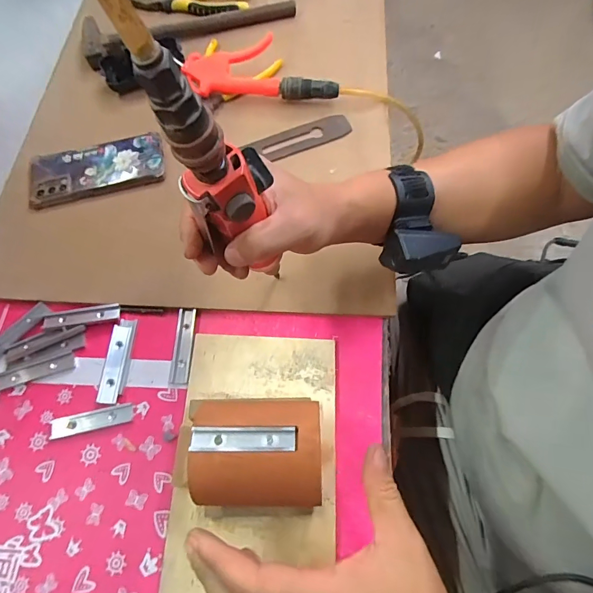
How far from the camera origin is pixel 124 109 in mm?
524

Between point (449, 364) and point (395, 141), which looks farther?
point (395, 141)

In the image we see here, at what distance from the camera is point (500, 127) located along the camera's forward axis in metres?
1.39

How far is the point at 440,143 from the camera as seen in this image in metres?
1.29

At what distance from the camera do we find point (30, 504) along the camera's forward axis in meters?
0.35

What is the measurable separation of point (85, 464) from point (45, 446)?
0.04 meters

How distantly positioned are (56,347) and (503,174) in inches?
18.17

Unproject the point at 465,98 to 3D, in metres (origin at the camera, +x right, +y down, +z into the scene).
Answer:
(0.578, -0.677, 1.333)

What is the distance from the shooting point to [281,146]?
1.615ft

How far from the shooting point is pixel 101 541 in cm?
34.2

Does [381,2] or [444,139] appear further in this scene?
[444,139]

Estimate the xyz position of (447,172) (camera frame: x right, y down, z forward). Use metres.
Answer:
(0.134, -0.110, 0.346)

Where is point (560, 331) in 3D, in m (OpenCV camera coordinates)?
(0.204, 0.027, 0.302)

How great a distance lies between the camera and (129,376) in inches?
15.57

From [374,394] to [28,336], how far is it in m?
0.36

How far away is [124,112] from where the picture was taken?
52.4 cm

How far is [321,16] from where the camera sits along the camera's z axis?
0.58 metres

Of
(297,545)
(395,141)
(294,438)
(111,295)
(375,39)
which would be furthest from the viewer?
(395,141)

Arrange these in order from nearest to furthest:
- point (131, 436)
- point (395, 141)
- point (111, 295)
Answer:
1. point (131, 436)
2. point (111, 295)
3. point (395, 141)

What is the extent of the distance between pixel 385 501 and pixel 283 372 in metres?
0.16

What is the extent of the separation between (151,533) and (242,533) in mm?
83

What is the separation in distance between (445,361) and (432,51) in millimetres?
1440

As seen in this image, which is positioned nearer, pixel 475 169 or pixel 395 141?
pixel 475 169
